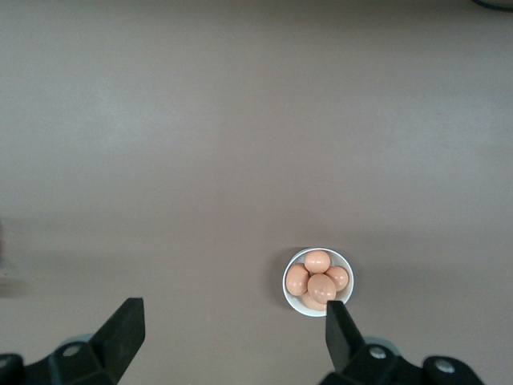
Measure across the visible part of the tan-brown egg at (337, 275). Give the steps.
True size: about 4.0 cm
Edge pixels: (331, 266), (345, 287)
Apparent size = sqrt((345 - 331)^2 + (287 - 266)^2) = 25 px
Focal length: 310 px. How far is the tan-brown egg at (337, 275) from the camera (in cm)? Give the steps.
Depth = focal length * true size / apparent size = 310 * 4.0 / 25 = 49.6 cm
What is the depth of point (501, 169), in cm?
54.5
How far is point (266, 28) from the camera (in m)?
0.51
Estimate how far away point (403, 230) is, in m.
0.55
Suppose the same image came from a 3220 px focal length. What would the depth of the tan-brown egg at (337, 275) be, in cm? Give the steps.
Depth = focal length * true size / apparent size = 3220 * 4.0 / 25 = 515.2 cm
